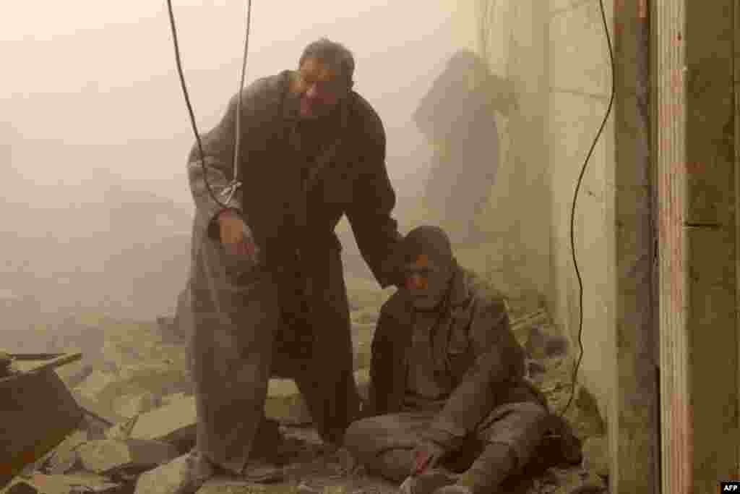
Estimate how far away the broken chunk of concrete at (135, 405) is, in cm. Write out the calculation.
Edges: (116, 410), (159, 403)
Actual span ≈ 25.7 cm
Apparent span = √((159 − 116)² + (410 − 403)²) = 44 px
Focal length ≈ 1160 px
Distance = focal length × actual span ÷ apparent span = 1160 × 25.7 ÷ 44 = 677.5 cm
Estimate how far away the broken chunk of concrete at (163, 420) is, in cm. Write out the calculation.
Edges: (131, 431), (195, 405)
Actual span ≈ 36.3 cm
Apparent span = √((195 − 131)² + (431 − 405)²) = 69 px
Distance = focal length × actual span ÷ apparent span = 1160 × 36.3 ÷ 69 = 610.3 cm
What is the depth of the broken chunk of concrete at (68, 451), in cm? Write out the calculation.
Edges: (44, 470), (86, 433)
Actual span ≈ 29.4 cm
Apparent span = √((86 − 44)² + (470 − 433)²) = 56 px
Distance = focal length × actual span ÷ apparent span = 1160 × 29.4 ÷ 56 = 609.0 cm
